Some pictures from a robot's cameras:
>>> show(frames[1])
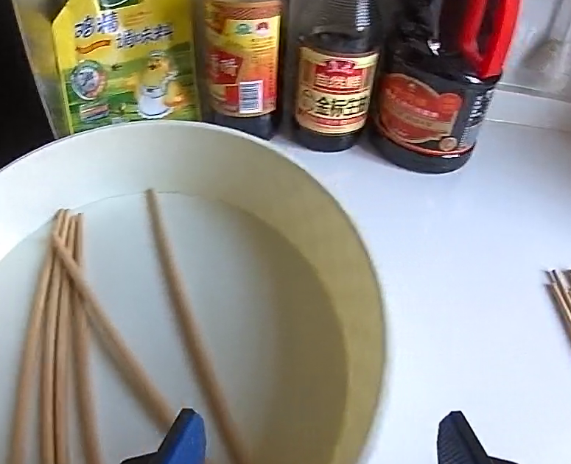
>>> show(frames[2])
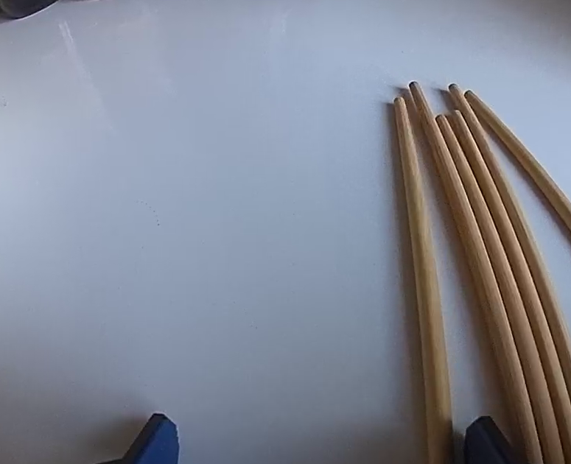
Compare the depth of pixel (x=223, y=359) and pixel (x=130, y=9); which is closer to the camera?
pixel (x=223, y=359)
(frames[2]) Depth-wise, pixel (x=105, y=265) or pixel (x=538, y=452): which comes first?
pixel (x=538, y=452)
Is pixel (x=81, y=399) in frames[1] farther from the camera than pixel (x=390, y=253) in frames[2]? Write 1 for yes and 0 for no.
1
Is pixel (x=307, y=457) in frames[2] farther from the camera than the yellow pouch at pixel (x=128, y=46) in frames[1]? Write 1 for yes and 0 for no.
0
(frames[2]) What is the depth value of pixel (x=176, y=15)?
9.2 inches
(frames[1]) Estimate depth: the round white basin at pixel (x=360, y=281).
8.9 inches
